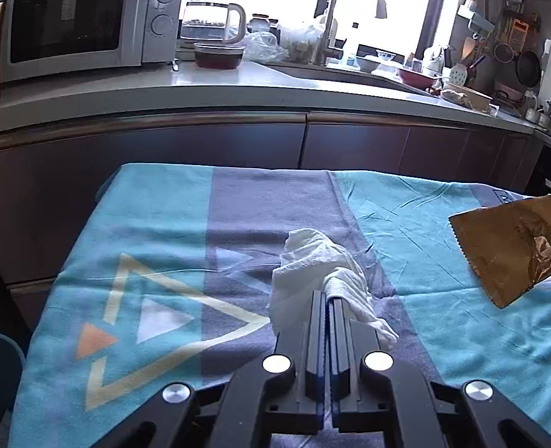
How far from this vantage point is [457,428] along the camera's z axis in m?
0.056

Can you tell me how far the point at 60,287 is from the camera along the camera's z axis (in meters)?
0.223

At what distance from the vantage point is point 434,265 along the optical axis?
0.317 metres

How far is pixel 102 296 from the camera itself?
0.745 ft

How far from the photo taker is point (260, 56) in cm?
94.3

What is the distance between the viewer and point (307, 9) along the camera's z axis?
114.3cm

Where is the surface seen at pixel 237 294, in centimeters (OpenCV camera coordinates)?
(-3.1, 5.6, 25.5)

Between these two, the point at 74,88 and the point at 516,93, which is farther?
the point at 516,93

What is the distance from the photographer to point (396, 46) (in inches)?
56.25

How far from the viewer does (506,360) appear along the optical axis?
21.0 centimetres

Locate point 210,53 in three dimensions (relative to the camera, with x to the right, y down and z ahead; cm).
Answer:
(-17.3, -41.3, 70.9)

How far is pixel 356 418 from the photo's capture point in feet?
0.204

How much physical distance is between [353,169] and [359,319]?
71.8cm

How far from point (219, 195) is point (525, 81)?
83.92 inches

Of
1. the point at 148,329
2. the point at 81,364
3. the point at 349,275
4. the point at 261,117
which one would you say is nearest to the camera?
the point at 349,275

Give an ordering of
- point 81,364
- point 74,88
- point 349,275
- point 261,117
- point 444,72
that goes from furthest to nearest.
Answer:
point 444,72 → point 261,117 → point 74,88 → point 81,364 → point 349,275

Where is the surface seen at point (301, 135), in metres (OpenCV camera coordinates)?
(0.053, -0.188, 0.675)

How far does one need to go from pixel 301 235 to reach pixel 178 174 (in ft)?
0.951

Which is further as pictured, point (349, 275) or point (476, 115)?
point (476, 115)

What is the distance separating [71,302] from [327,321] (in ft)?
0.702

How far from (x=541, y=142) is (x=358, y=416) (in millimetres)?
1757

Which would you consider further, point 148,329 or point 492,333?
point 492,333

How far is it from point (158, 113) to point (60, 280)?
0.377 metres
